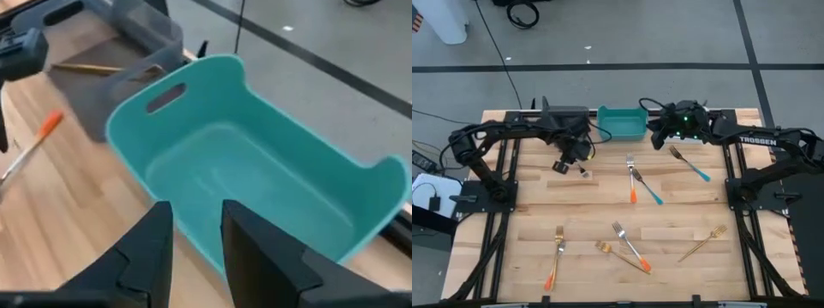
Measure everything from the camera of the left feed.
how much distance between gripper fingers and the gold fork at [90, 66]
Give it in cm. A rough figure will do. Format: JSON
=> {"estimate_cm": 41}
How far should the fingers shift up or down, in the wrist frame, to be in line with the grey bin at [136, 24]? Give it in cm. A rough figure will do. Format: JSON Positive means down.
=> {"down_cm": -4}
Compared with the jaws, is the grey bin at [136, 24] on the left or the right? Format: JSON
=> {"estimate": "left"}
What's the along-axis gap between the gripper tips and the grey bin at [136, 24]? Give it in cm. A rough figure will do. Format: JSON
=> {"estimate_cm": 42}
